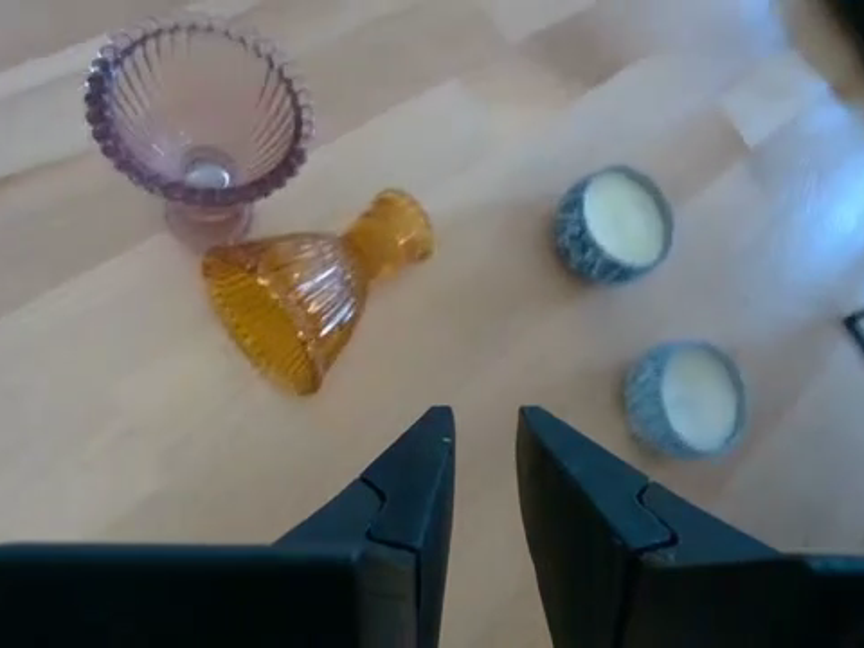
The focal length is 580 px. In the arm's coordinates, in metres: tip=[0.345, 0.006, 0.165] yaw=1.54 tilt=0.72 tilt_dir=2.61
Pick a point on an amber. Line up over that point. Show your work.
Amber: at (288, 281)
Where the gripper would land: (306, 464)
Gap right in the picture ~ -0.021 m
Gap up in the picture ~ 0.063 m
Picture right, in the arm's axes = (cos(yaw), sin(yaw)) = (cos(1.54), sin(1.54)) = (0.031, 1.000)
Picture up, in the arm's axes = (-sin(yaw), cos(yaw)) = (-1.000, 0.031)
Move = gap right * picture right + gap up * picture up = -0.021 * (0.031, 1.000) + 0.063 * (-1.000, 0.031) = (-0.064, -0.019) m
New position = tip + move = (0.345, 0.006) + (-0.064, -0.019) = (0.281, -0.013) m
Distance to move = sqrt((-0.064)**2 + (-0.019)**2) = 0.067 m
Lined up before the move (within 0.02 m)? 0.067 >= 0.02, so no
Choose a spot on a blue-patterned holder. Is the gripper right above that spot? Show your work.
Blue-patterned holder: at (593, 263)
Where the gripper would land: (306, 464)
Gap right in the picture ~ 0.138 m
Gap up in the picture ~ 0.103 m
Picture right, in the arm's axes = (cos(yaw), sin(yaw)) = (cos(1.54), sin(1.54)) = (0.031, 1.000)
Picture up, in the arm's axes = (-sin(yaw), cos(yaw)) = (-1.000, 0.031)
Move = gap right * picture right + gap up * picture up = 0.138 * (0.031, 1.000) + 0.103 * (-1.000, 0.031) = (-0.099, 0.141) m
New position = tip + move = (0.345, 0.006) + (-0.099, 0.141) = (0.246, 0.147) m
Distance to move = sqrt((-0.099)**2 + 0.141**2) = 0.172 m
Lined up (within 0.02 m)? 0.172 >= 0.02, so no
